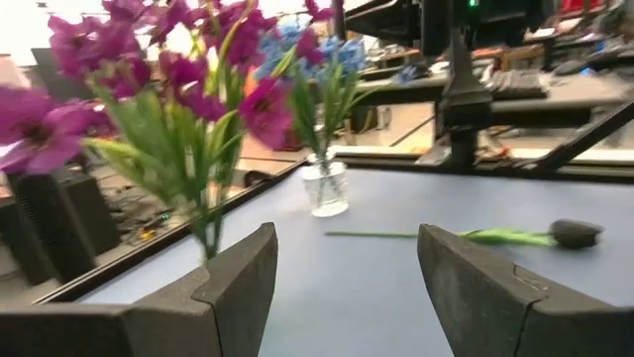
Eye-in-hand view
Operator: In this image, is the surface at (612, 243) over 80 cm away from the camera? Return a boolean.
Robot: false
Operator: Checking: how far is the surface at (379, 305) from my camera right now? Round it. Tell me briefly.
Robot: Depth: 33 cm.
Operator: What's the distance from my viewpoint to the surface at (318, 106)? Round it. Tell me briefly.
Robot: Roughly 52 cm from the viewpoint.
